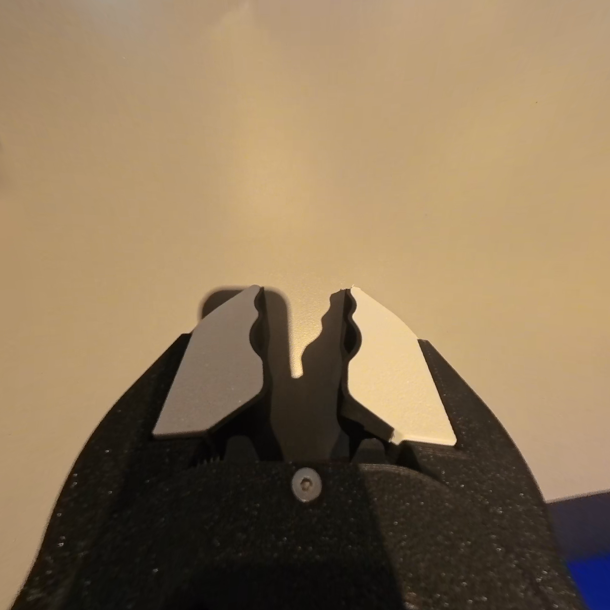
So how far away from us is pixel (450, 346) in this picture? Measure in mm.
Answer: It's 150 mm away.
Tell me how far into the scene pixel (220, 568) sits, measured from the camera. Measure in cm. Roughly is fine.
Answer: It's about 4 cm away.
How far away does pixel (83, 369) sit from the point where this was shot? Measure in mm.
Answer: Maybe 133 mm.
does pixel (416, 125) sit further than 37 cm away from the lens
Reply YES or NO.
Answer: NO
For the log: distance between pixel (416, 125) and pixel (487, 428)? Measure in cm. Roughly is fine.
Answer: Roughly 20 cm.
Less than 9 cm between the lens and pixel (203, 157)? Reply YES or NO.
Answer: NO
